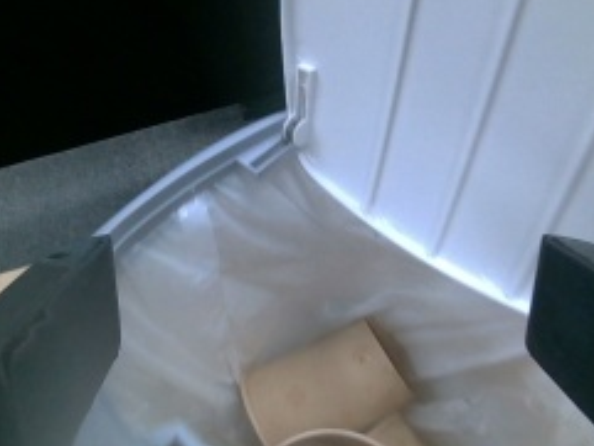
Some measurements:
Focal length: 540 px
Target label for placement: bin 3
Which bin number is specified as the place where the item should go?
The item should go in bin 3.
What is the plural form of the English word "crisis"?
The plural form of "crisis" is "crises".
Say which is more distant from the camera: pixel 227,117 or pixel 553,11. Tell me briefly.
Pixel 227,117 is farther.
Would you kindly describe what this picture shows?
The picture looks down between two dark gripper fingers into a container lined with translucent plastic, with tan items inside and a white ribbed panel at the upper right.
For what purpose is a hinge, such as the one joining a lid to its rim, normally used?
Allowing a part to swing open
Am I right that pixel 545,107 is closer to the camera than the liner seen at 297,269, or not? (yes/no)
yes
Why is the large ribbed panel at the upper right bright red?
The ribbed panel at the upper right is not red; it is white.
